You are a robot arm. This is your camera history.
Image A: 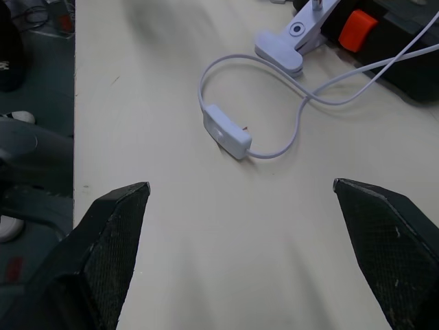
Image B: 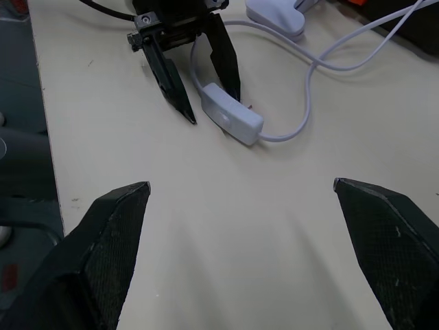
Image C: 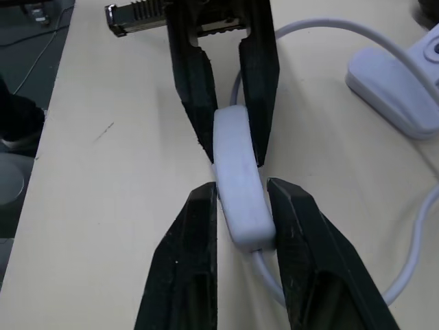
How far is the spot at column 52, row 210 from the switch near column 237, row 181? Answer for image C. ~5.0 in.
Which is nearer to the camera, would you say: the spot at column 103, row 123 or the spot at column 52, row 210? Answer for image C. The spot at column 52, row 210.
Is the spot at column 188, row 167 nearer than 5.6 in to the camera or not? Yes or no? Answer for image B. No.
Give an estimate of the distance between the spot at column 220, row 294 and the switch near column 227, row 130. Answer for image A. ~5.2 in.
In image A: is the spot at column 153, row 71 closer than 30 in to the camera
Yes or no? Yes.
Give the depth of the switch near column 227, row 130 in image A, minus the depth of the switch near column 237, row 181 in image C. 5.9 in.
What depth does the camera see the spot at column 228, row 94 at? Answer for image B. ~9.5 in.
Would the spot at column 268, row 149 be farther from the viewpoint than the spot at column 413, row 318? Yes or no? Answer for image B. Yes.
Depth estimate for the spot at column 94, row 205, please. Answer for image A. ~2.9 in.
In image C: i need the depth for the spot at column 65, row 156 ~7.0 in.
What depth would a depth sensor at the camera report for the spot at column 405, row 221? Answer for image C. ~6.2 in.
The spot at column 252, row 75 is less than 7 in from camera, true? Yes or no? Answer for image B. No.
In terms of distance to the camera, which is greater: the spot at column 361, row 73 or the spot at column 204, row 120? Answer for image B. The spot at column 361, row 73.
